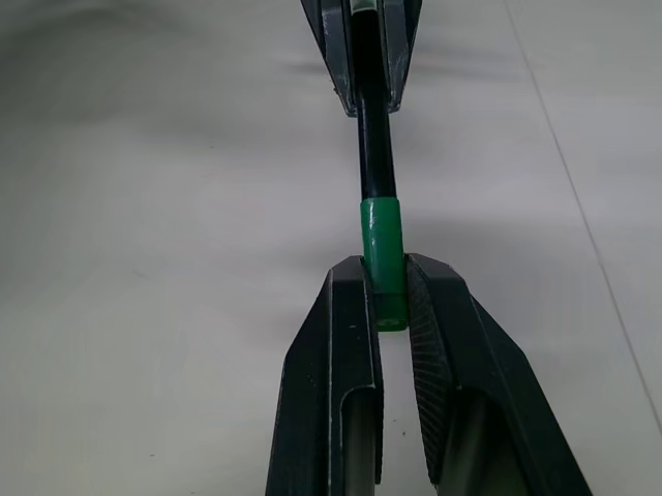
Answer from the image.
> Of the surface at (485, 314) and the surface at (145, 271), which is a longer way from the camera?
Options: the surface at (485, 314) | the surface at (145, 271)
the surface at (145, 271)
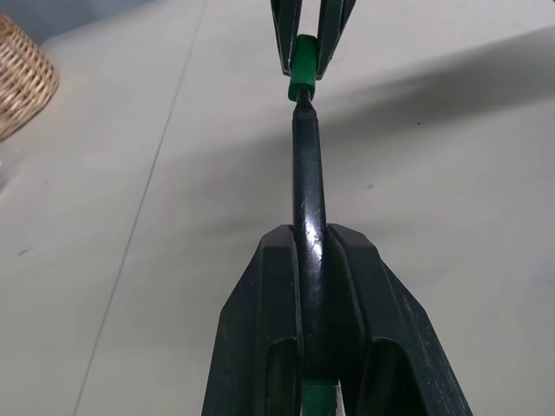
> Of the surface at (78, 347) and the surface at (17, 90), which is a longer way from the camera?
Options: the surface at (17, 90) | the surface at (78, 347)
the surface at (17, 90)
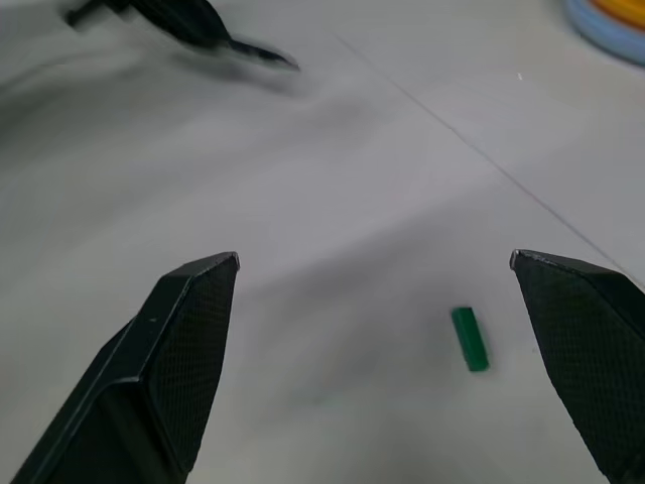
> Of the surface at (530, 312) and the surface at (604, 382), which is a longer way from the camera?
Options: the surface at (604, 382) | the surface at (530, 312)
the surface at (530, 312)
